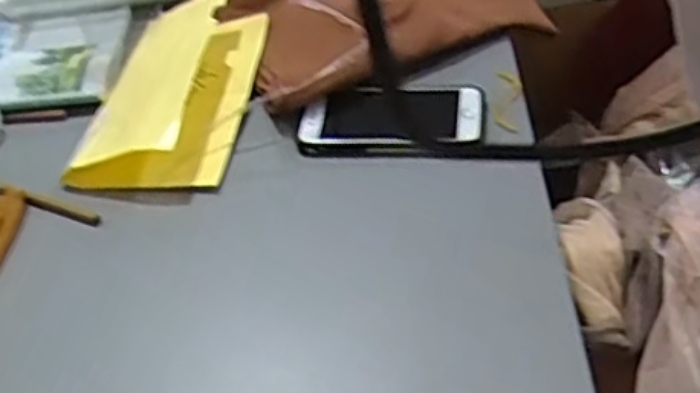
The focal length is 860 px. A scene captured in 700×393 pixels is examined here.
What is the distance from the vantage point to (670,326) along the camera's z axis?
678 millimetres

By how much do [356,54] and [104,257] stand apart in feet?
0.791

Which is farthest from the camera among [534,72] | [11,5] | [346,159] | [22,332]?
[534,72]

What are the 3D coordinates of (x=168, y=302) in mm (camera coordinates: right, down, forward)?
(-123, 71, 584)

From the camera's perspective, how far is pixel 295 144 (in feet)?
2.131

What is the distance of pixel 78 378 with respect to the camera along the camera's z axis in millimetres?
552

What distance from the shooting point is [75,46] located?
0.758 m

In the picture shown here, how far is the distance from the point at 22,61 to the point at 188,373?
0.345 metres

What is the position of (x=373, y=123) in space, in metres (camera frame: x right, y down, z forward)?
(0.018, -0.056, 0.664)

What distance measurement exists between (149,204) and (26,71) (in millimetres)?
199

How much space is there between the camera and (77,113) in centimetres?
70.6

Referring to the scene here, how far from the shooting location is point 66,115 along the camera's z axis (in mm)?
707

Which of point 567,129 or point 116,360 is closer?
point 116,360

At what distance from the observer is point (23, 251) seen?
23.92 inches

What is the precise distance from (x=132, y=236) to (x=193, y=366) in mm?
110

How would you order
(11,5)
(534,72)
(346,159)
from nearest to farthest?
1. (346,159)
2. (11,5)
3. (534,72)

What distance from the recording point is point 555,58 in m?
0.926

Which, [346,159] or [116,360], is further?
[346,159]

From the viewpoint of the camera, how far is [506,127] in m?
0.653

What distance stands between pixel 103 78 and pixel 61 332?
0.791 feet

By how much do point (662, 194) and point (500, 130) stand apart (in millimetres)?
239

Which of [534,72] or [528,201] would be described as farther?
[534,72]

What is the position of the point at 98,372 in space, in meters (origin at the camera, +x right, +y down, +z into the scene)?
(-0.162, 0.113, 0.556)
